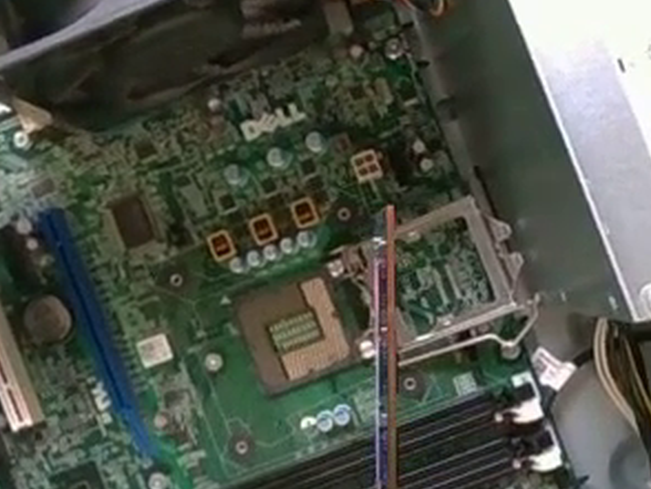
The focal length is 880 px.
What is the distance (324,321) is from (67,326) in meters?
0.11

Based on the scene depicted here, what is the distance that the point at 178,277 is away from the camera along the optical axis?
14.36 inches

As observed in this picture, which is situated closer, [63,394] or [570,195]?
[570,195]

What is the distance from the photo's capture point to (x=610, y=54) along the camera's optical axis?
8.55 inches

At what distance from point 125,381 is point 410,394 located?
0.12 metres

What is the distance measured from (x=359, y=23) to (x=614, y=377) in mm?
178

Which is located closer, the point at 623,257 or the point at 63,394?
the point at 623,257

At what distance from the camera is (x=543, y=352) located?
1.183 ft

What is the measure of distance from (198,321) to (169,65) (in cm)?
12.3

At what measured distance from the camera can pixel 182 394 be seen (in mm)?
364

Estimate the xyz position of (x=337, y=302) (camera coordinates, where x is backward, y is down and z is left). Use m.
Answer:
(-0.360, 0.024, -0.005)

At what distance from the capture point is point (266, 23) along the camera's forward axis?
0.922 feet

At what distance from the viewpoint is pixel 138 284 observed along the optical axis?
1.204 feet

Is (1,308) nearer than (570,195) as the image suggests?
No

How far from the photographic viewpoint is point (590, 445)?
0.36 m

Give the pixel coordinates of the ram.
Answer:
(386,377)

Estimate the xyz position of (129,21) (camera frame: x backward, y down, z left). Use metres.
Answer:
(-0.231, -0.057, 0.051)

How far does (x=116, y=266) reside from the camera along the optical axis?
1.206 feet
